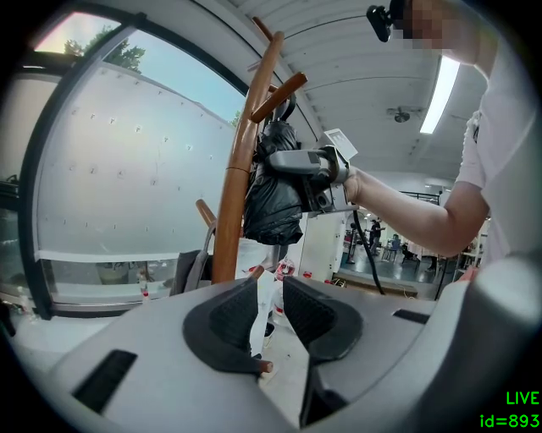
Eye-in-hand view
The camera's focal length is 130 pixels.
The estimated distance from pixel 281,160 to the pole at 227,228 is 112 millimetres.
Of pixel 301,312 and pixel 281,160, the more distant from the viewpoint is pixel 281,160.
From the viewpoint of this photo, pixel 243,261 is 620 millimetres away.
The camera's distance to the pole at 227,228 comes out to 147 millimetres.
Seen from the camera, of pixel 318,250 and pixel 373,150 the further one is pixel 373,150.
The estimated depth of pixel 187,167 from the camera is 813 millimetres.
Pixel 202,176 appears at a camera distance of 921 millimetres.
